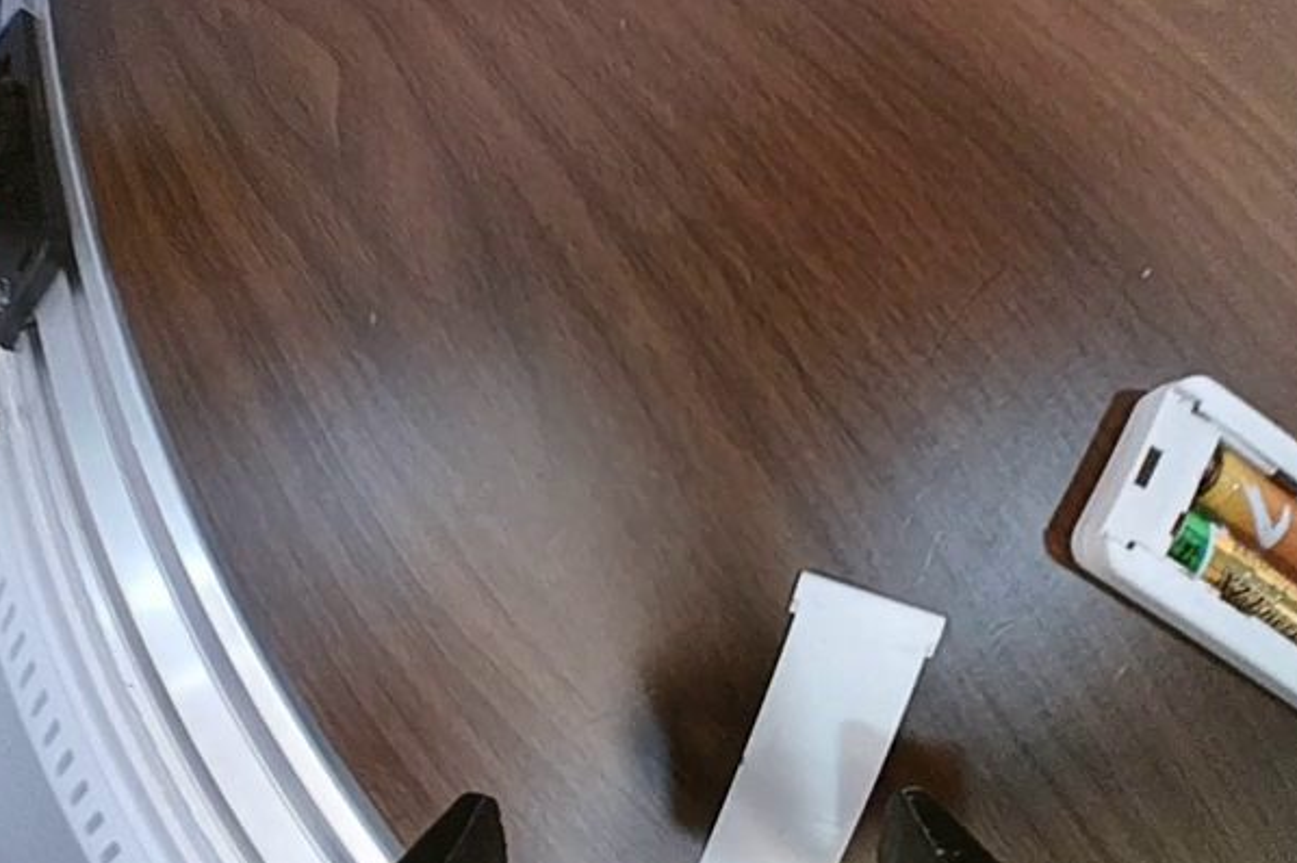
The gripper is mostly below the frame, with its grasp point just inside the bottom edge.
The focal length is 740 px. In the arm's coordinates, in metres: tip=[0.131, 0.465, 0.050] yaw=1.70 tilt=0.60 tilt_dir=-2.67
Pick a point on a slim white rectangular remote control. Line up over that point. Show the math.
Slim white rectangular remote control: at (1137, 475)
Going straight down, the gripper lands at: (735, 765)
Offset right in the image ≈ 0.069 m
Offset up in the image ≈ 0.049 m
Image right, in the arm's axes = (cos(yaw), sin(yaw)) = (cos(1.70), sin(1.70)) = (-0.129, 0.992)
Image up, in the arm's axes = (-sin(yaw), cos(yaw)) = (-0.992, -0.129)
Move = offset right × image right + offset up × image up = 0.069 × (-0.129, 0.992) + 0.049 × (-0.992, -0.129) = (-0.058, 0.062) m
Goal = tip + move = (0.131, 0.465) + (-0.058, 0.062) = (0.073, 0.527) m
Distance to move = √((-0.058)² + 0.062²) = 0.085 m
Lined up to begin with (within 0.02 m)? 0.085 ≥ 0.02, so no
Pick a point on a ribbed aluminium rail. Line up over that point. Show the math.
Ribbed aluminium rail: at (107, 573)
Going straight down, the gripper lands at: (735, 765)
Offset right in the image ≈ -0.179 m
Offset up in the image ≈ 0.030 m
Image right, in the arm's axes = (cos(yaw), sin(yaw)) = (cos(1.70), sin(1.70)) = (-0.129, 0.992)
Image up, in the arm's axes = (-sin(yaw), cos(yaw)) = (-0.992, -0.129)
Move = offset right × image right + offset up × image up = -0.179 × (-0.129, 0.992) + 0.030 × (-0.992, -0.129) = (-0.007, -0.181) m
Goal = tip + move = (0.131, 0.465) + (-0.007, -0.181) = (0.124, 0.284) m
Distance to move = √((-0.007)² + (-0.181)²) = 0.181 m
Lined up to begin with (within 0.02 m)? 0.181 ≥ 0.02, so no
